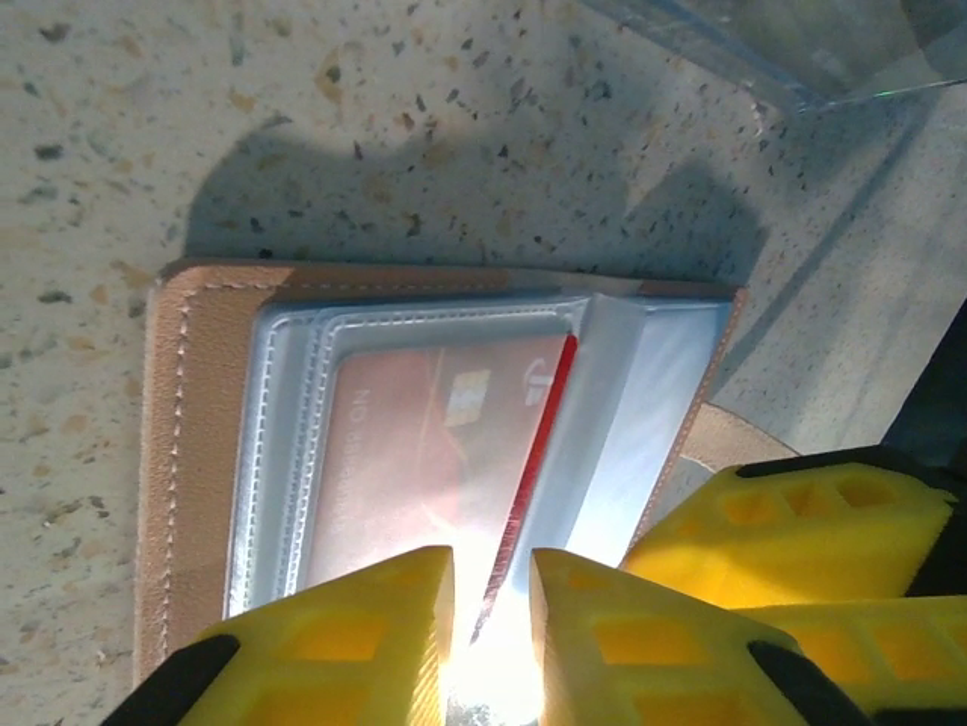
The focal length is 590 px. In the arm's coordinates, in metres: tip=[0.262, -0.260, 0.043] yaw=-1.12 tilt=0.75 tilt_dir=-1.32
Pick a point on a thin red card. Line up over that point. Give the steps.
Thin red card: pixel (440, 471)
Spot straight below the gripper: (412, 501)
Gap right in the image ≈ 0.007 m
Gap up in the image ≈ 0.002 m
Image right, in the arm's axes = (cos(yaw), sin(yaw)) = (cos(-1.12), sin(-1.12)) = (0.436, -0.900)
Image up, in the arm's axes = (-sin(yaw), cos(yaw)) = (0.900, 0.436)
Move = gap right × image right + gap up × image up = 0.007 × (0.436, -0.900) + 0.002 × (0.900, 0.436) = (0.005, -0.005) m
New position = tip + move = (0.262, -0.260) + (0.005, -0.005) = (0.267, -0.265) m
Distance to move = √(0.005² + (-0.005)²) = 0.007 m
Lined up already (within 0.02 m)? 0.007 < 0.02, so yes
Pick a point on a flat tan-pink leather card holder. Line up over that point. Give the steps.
Flat tan-pink leather card holder: pixel (189, 456)
Spot straight below the gripper: (412, 501)
Gap right in the image ≈ -0.030 m
Gap up in the image ≈ 0.026 m
Image right, in the arm's axes = (cos(yaw), sin(yaw)) = (cos(-1.12), sin(-1.12)) = (0.436, -0.900)
Image up, in the arm's axes = (-sin(yaw), cos(yaw)) = (0.900, 0.436)
Move = gap right × image right + gap up × image up = -0.030 × (0.436, -0.900) + 0.026 × (0.900, 0.436) = (0.010, 0.038) m
New position = tip + move = (0.262, -0.260) + (0.010, 0.038) = (0.272, -0.222) m
Distance to move = √(0.010² + 0.038²) = 0.039 m
Lined up already (within 0.02 m)? 0.039 ≥ 0.02, so no
